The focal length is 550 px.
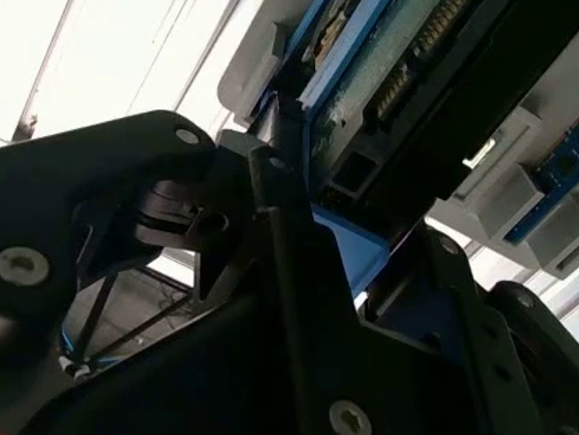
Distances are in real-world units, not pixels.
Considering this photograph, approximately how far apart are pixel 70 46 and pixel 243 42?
0.082 m

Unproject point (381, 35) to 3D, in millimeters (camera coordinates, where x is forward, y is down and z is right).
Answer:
(130, -44, 22)

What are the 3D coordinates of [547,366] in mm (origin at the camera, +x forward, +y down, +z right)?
(108, 29, 50)

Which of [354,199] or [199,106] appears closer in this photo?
[354,199]

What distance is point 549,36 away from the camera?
9.5cm

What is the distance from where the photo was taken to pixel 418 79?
0.106m

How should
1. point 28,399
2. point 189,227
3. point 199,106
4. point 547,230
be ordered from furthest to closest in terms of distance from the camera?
point 547,230 → point 199,106 → point 189,227 → point 28,399

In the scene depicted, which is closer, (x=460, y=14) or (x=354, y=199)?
(x=460, y=14)

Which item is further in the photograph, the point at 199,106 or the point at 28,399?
the point at 199,106

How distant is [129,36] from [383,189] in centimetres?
17.9

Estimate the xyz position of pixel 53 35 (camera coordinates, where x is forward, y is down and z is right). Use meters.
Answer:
(0.250, -0.084, -0.109)

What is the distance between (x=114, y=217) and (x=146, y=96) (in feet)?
0.597

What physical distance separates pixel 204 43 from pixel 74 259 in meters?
0.196

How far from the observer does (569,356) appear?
108 mm

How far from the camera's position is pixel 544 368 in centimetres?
10.8

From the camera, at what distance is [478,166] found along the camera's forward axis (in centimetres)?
26.4

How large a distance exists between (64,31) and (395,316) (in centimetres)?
21.1

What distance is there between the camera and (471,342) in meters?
0.091

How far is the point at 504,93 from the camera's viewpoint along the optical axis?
10.2cm

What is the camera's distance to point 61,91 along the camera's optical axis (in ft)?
0.872

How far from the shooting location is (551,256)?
287 mm

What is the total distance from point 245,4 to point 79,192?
18.0 centimetres

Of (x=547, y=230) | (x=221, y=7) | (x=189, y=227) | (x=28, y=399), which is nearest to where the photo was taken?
(x=28, y=399)
